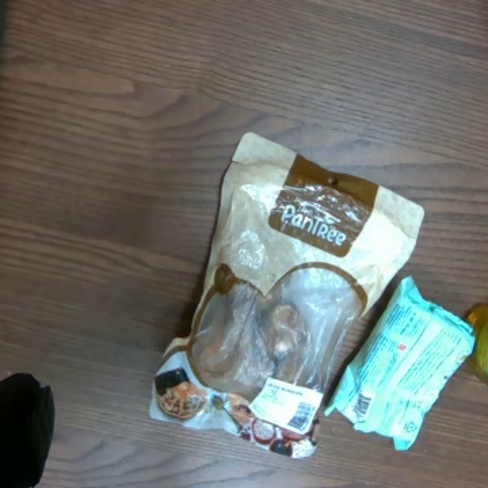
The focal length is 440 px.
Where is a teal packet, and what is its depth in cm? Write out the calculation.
Pixel: (416, 347)
Opposite edges: (363, 431), (441, 307)
Apparent span = √((441 − 363)² + (431 − 307)²) = 146 px
Real span ≈ 11.6 cm
Distance = focal length × real span ÷ apparent span = 440 × 11.6 ÷ 146 = 35.0 cm
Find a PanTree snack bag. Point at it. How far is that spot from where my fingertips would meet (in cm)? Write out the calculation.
Where the fingertips would meet: at (254, 401), depth ≈ 9.5 cm
PanTree snack bag: at (317, 231), depth ≈ 33.2 cm
Forward = object depth − fingertip depth = 33.2 − 9.5 = 23.7 cm
Right of the fingertips ≈ 4.5 cm
Down from the fingertips ≈ -4.4 cm
Straight-line distance = √(forward² + right² + down²) = √(23.7² + 4.5² + (-4.4)²) = 24.5 cm
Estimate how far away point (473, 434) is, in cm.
38.1
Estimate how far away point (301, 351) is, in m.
0.332
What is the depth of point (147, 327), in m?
0.350
